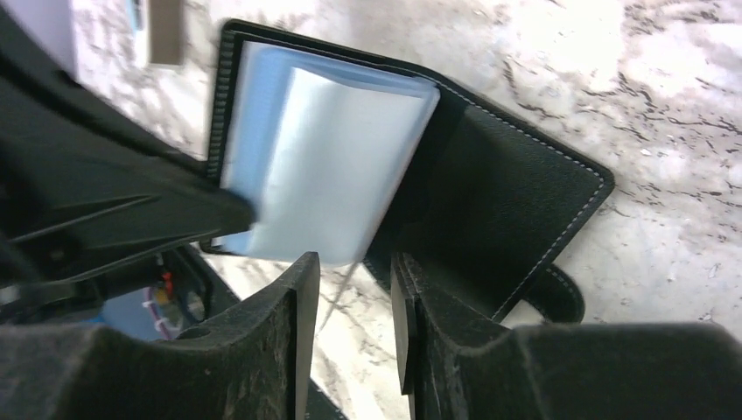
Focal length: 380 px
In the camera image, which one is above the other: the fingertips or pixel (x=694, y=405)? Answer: the fingertips
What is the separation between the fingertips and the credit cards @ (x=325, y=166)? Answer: 3.8 cm
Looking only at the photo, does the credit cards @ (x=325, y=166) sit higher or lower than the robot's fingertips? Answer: higher
